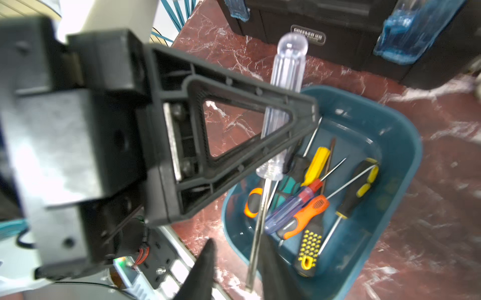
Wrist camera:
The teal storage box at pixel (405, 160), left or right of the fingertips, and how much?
Right by 0.192 m.
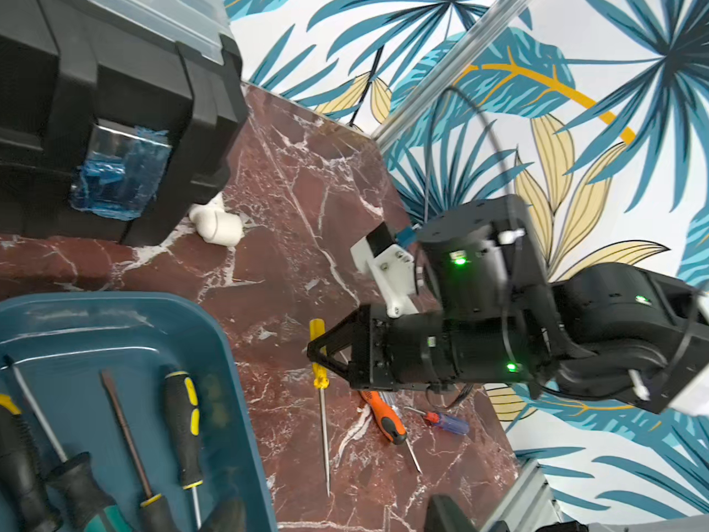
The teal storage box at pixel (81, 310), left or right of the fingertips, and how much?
Left by 0.170 m.
